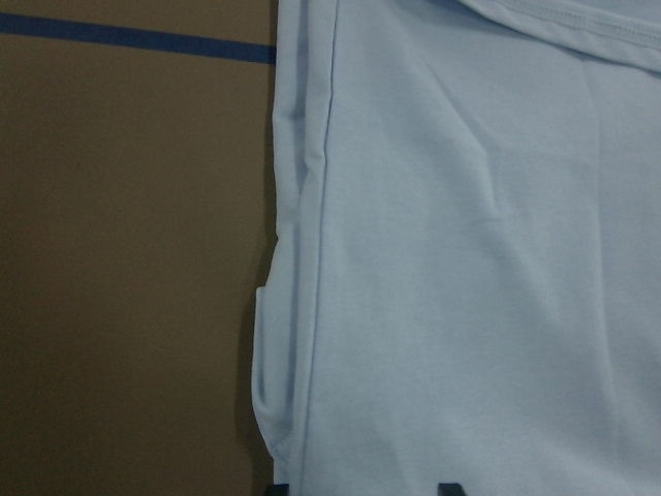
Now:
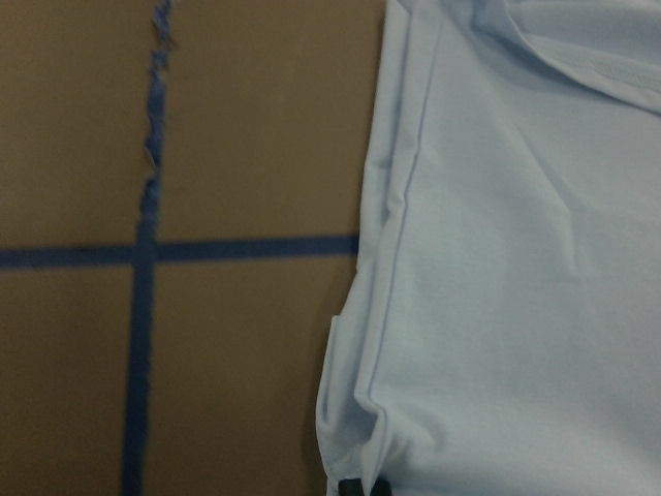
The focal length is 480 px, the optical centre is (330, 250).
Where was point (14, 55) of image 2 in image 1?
out of view
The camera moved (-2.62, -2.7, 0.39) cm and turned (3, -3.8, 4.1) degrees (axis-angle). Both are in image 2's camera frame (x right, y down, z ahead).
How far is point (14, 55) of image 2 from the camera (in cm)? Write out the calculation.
Match in image 1: out of view, so can't triangulate
Depth by eye ~ 23.0 cm
